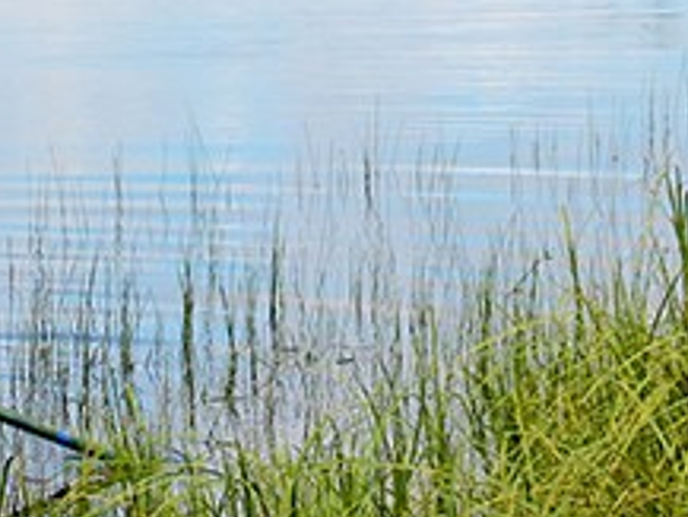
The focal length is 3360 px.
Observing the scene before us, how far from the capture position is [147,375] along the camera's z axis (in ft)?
37.5

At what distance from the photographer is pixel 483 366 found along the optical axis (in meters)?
7.89

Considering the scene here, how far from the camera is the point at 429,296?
37.4 ft

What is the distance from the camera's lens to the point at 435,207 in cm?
1486

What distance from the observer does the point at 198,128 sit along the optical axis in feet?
59.8

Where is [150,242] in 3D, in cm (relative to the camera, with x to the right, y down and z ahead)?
(-83, -7, 1441)

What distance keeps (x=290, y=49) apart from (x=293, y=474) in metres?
16.5

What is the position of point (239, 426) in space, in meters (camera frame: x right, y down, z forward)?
(-0.32, 0.52, 10.33)

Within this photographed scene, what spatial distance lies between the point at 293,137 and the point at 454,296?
534 cm

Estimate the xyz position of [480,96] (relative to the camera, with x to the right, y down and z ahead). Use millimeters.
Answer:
(790, -939, 19607)

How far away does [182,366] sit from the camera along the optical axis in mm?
11489

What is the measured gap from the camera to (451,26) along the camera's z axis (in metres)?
24.3

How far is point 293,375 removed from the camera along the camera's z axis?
11.3m

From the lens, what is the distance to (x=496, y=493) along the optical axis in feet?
22.6

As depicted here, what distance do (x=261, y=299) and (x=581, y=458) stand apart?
6124 mm
